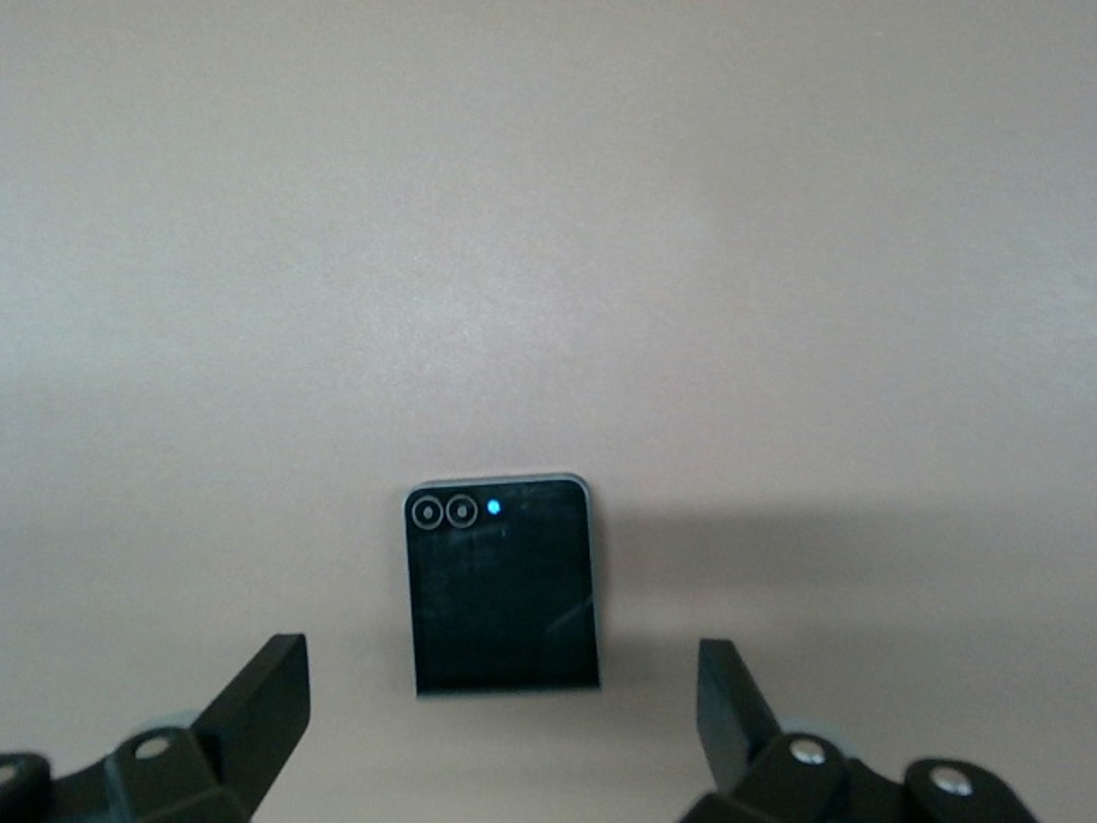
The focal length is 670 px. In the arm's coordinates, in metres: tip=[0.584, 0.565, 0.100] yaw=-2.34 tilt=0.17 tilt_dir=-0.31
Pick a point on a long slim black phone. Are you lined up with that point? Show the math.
Long slim black phone: at (501, 564)
Spot straight below the gripper: (541, 576)
Error right in the picture ≈ -0.015 m
Error up in the picture ≈ 0.004 m
Picture right, in the arm's axes = (cos(yaw), sin(yaw)) = (cos(-2.34), sin(-2.34)) = (-0.696, -0.718)
Picture up, in the arm's axes = (-sin(yaw), cos(yaw)) = (0.718, -0.696)
Move = error right * picture right + error up * picture up = -0.015 * (-0.696, -0.718) + 0.004 * (0.718, -0.696) = (0.013, 0.008) m
Goal = tip + move = (0.584, 0.565) + (0.013, 0.008) = (0.597, 0.573) m
Length of the move = sqrt(0.013^2 + 0.008^2) = 0.015 m
Lined up (within 0.02 m)? 0.015 < 0.02, so yes
